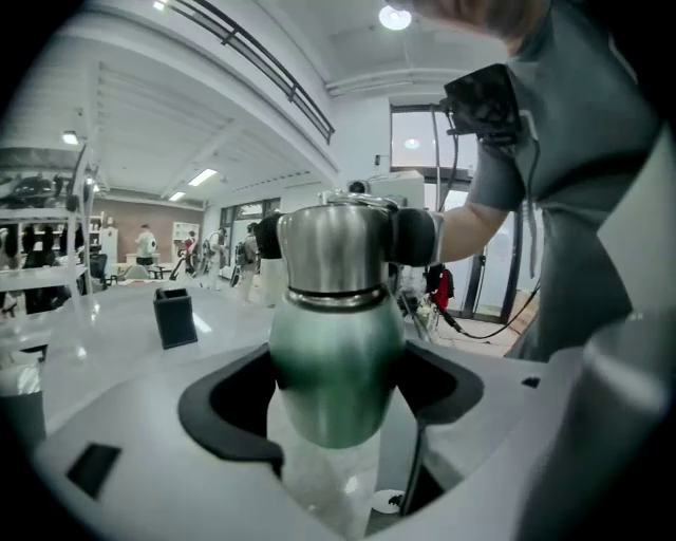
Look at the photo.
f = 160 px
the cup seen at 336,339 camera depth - 0.08 m
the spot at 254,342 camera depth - 0.35 m
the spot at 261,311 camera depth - 0.55 m
